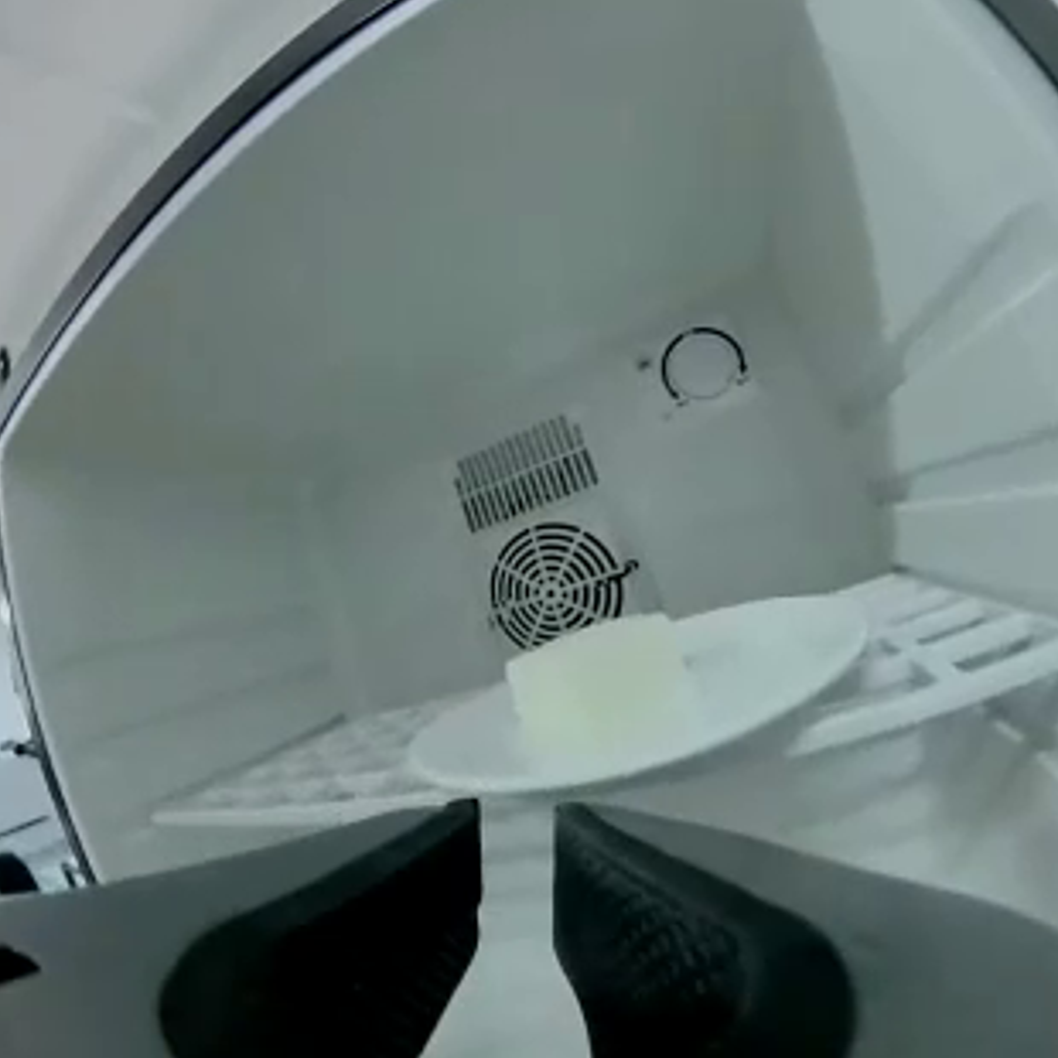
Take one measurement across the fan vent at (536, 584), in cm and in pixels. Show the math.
Actual size ≈ 8.7 cm
Opposite edges: (492, 601), (613, 555)
Size in pixels = √((613 - 492)² + (601 - 555)²) = 129 px
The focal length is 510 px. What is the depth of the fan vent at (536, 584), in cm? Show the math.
Depth = focal length · actual size / size in pixels = 510 · 8.7 / 129 = 34.4 cm
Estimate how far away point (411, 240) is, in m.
0.206
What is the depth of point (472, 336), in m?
0.285
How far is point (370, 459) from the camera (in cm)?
37.6
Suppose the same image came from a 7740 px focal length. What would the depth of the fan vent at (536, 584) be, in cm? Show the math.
Depth = focal length · actual size / size in pixels = 7740 · 8.7 / 129 = 522.0 cm
